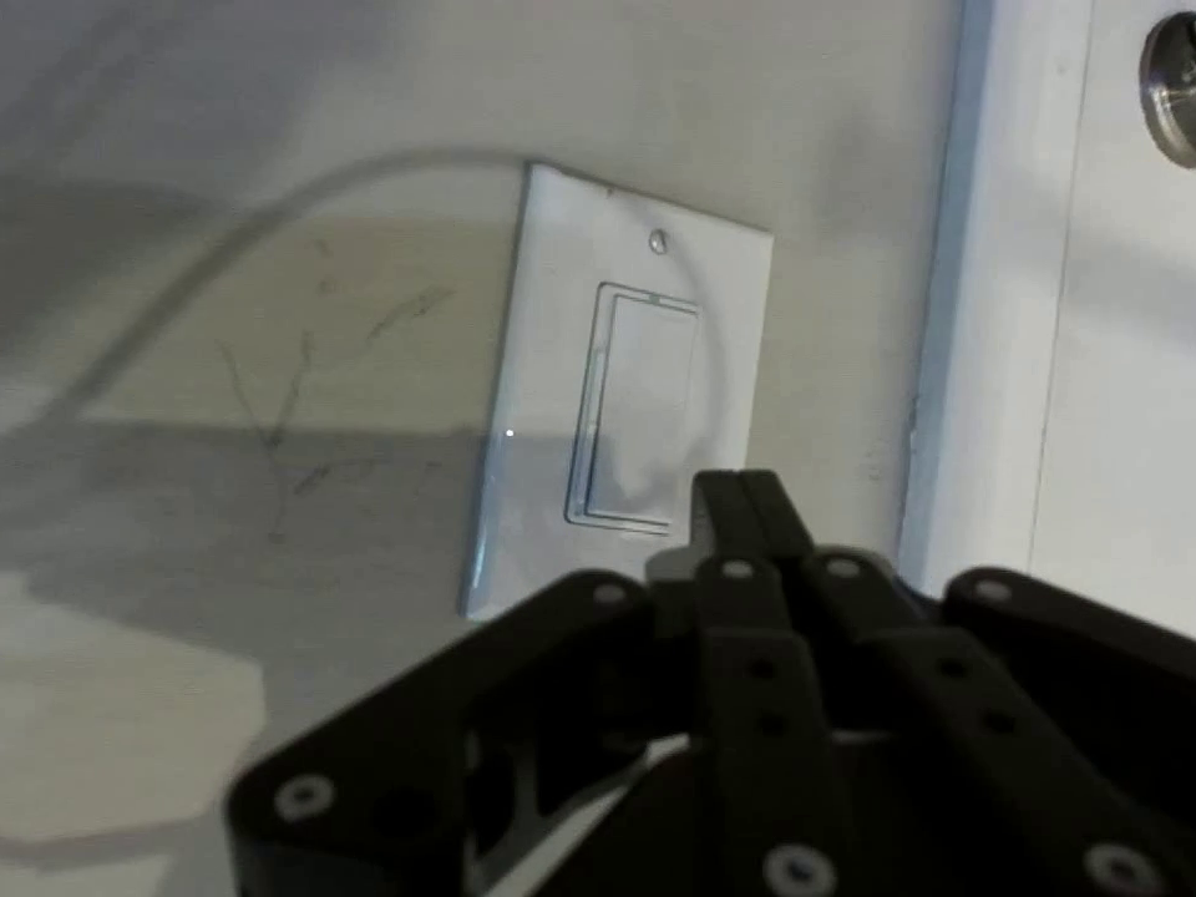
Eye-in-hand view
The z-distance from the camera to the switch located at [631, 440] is 25.4 cm.
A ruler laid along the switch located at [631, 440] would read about 6.6 cm.
